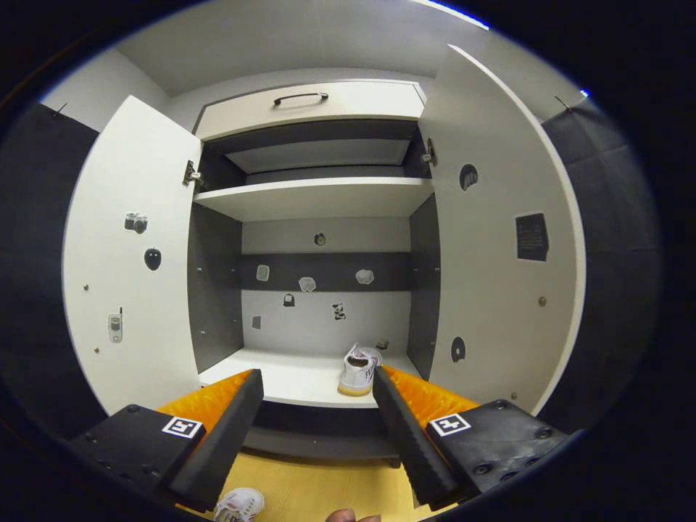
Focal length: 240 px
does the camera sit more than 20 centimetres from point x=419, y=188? Yes.
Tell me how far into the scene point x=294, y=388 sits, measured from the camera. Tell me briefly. 40.8 centimetres, roughly.
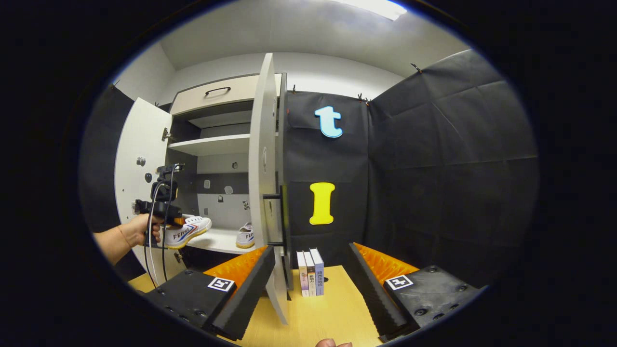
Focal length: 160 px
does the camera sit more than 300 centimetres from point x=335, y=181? No.
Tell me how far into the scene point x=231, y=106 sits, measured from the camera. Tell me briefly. 49.8 centimetres, roughly.
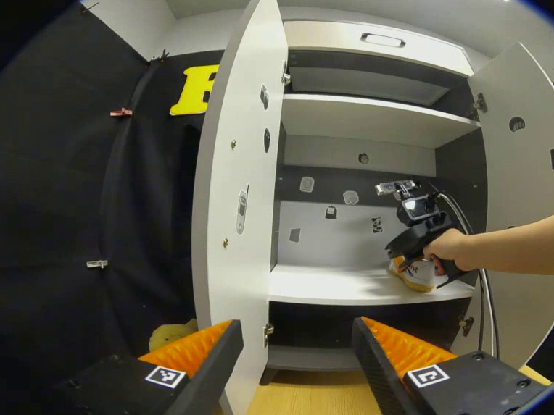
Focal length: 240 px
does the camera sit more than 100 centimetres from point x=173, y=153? No.
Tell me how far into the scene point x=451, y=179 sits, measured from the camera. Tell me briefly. 52.6 centimetres, roughly.
